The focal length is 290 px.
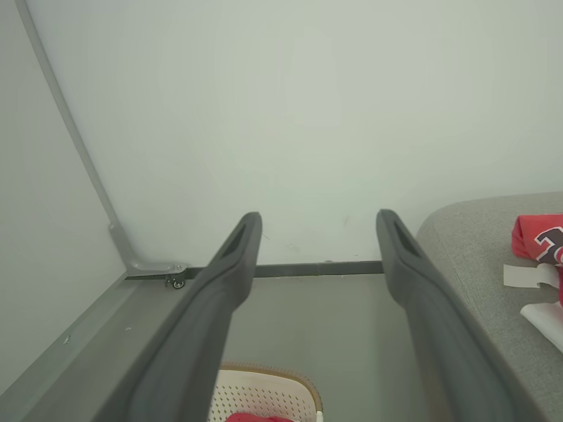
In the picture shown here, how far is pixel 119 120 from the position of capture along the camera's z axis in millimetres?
860

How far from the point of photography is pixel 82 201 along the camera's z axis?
90.8 cm

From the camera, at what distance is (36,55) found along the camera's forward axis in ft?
2.737

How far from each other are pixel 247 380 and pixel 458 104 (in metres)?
0.723

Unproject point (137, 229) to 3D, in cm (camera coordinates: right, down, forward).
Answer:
(-47.9, 6.3, 101.1)

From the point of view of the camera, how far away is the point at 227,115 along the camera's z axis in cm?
77.6

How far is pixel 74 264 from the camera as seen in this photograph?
0.849 metres

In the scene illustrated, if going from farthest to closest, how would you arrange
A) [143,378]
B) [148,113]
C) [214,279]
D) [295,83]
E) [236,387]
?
[148,113]
[295,83]
[236,387]
[214,279]
[143,378]

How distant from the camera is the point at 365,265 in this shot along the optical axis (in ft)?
2.875

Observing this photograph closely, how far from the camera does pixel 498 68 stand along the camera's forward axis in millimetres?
574

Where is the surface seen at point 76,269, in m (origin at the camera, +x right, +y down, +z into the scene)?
(-0.580, 0.168, 0.853)

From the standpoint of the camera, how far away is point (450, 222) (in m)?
0.444

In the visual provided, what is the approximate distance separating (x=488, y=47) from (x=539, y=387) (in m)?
0.627

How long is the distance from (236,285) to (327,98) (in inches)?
26.71

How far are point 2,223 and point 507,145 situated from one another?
117.9 cm

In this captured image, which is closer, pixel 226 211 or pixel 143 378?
pixel 143 378

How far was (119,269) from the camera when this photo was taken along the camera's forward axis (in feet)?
3.266

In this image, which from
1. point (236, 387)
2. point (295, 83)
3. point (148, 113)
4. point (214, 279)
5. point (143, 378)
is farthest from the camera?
point (148, 113)

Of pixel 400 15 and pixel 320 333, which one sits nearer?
pixel 400 15

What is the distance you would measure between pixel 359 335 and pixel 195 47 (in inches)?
31.46

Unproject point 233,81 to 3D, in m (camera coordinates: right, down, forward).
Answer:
(-0.112, -0.310, 0.734)

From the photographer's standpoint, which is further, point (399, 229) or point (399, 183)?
point (399, 183)

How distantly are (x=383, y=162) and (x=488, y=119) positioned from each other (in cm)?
24.3
